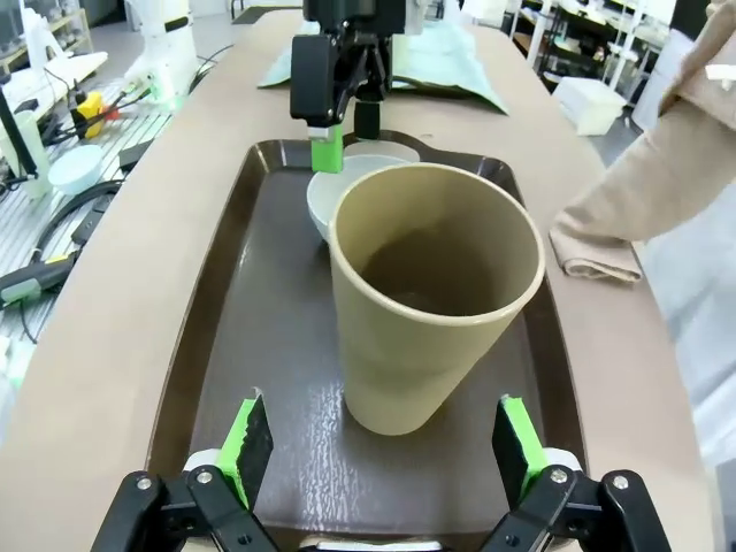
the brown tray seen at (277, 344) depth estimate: 30.4 cm
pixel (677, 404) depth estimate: 28.9 cm
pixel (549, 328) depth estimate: 30.9 cm
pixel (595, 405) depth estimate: 28.9 cm
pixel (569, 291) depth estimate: 36.0 cm
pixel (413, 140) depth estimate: 44.1 cm
